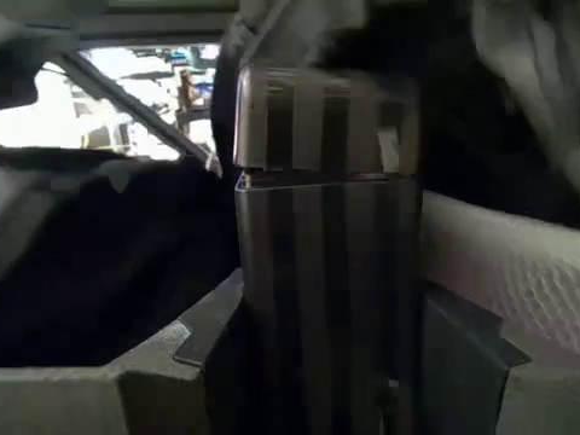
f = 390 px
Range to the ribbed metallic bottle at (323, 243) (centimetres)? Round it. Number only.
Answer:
8
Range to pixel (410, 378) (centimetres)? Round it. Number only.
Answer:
9
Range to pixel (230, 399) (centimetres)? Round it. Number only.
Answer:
7
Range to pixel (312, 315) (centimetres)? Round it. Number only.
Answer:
8
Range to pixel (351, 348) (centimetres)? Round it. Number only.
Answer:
8
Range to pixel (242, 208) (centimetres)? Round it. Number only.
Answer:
8
